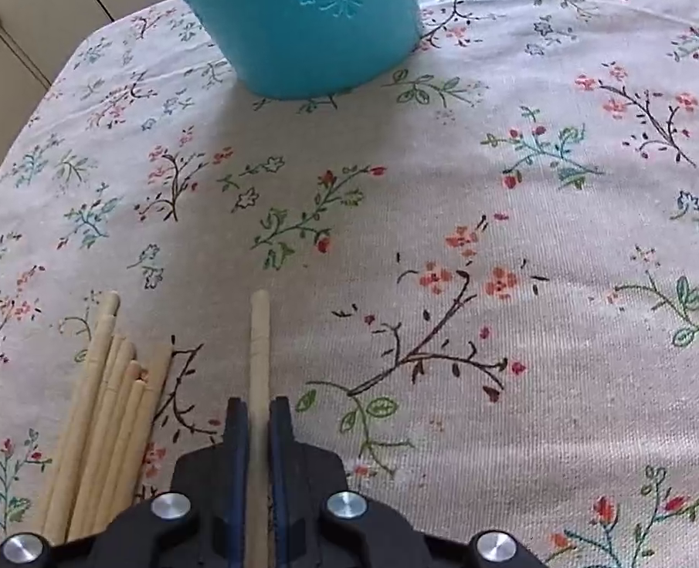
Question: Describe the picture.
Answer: A black gripper holds a thin wooden stick over a flowered tablecloth, with more sticks lying to the left and a turquoise container at the top.

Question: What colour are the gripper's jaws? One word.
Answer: Black

Question: Which is closer to the camera if you compare the flowered tablecloth at x=530, y=213 and the spot at x=50, y=205?
Answer: the flowered tablecloth at x=530, y=213

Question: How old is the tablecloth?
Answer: The photo can't show how old the tablecloth is.

Question: Let me know the depth of the spot at x=91, y=141. Report lengths in centimeters. A rough figure will do. Don't use digits.
Answer: twenty-four centimetres

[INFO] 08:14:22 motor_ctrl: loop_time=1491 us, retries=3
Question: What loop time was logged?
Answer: The logged loop time was 1491 us.

Question: Compare the depth of the spot at x=154, y=417 and the spot at x=201, y=481; which is closer to the camera?
Answer: the spot at x=201, y=481

Question: Am I right that the spot at x=134, y=407 is closer to the camera than the spot at x=615, y=343, or not? True or false?
Answer: false

